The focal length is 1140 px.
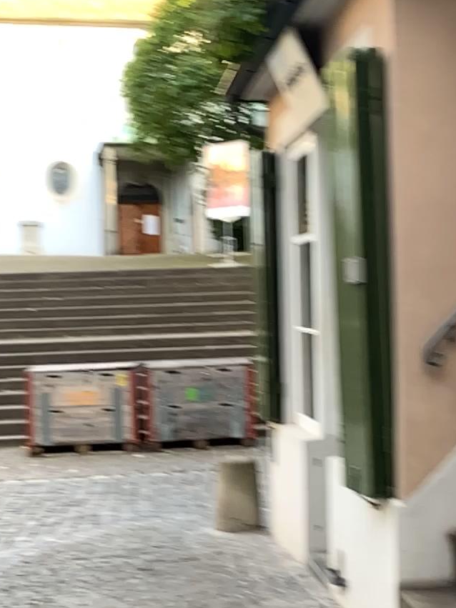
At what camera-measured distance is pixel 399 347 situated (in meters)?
4.17

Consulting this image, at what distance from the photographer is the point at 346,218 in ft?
14.3

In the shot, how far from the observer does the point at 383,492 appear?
13.7 feet

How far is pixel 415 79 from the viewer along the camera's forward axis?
4.19 m
